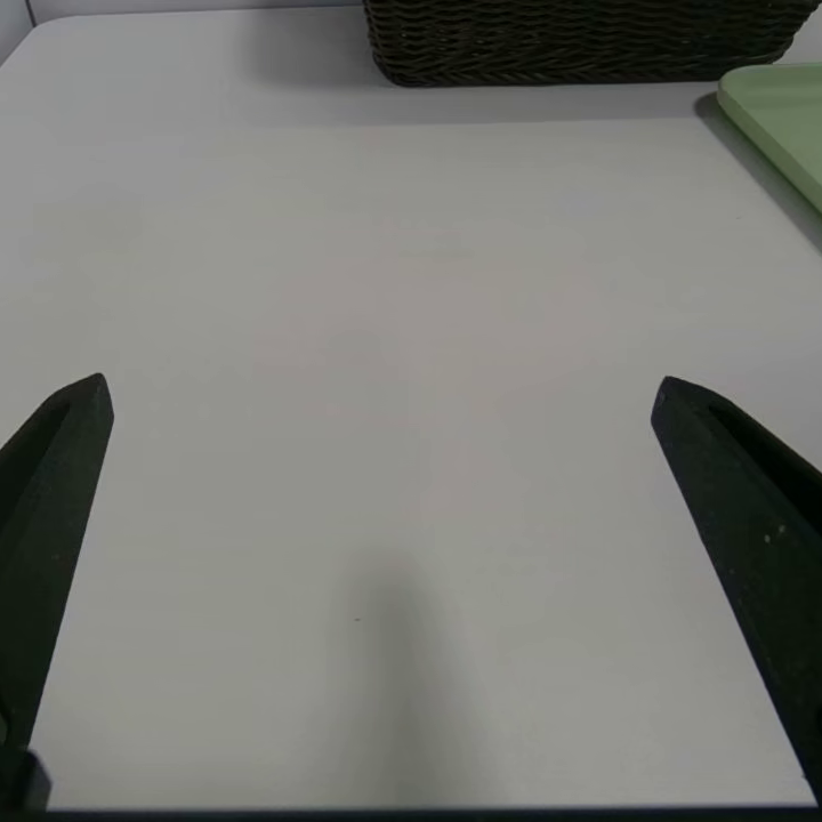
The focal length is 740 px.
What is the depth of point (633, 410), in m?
0.242
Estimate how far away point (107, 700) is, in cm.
17.9
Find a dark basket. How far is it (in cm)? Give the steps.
Position in the image: (444, 41)
Edge pixels: (371, 42), (790, 42)
Apparent span = 790 - 371 = 419 px
True span ≈ 23.4 cm
Depth = focal length · true span / apparent span = 740 · 23.4 / 419 = 41.3 cm
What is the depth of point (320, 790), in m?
0.163
